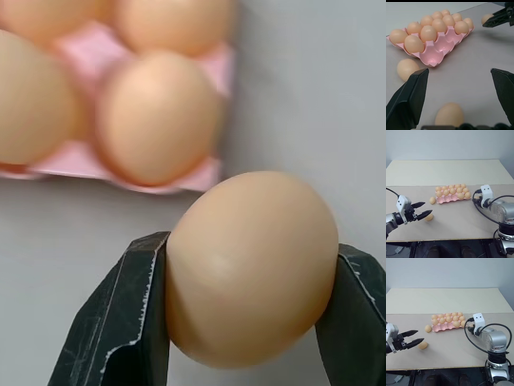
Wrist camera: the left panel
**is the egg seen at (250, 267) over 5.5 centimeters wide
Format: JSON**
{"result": false}

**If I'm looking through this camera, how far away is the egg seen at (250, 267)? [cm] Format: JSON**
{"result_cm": 7.2}

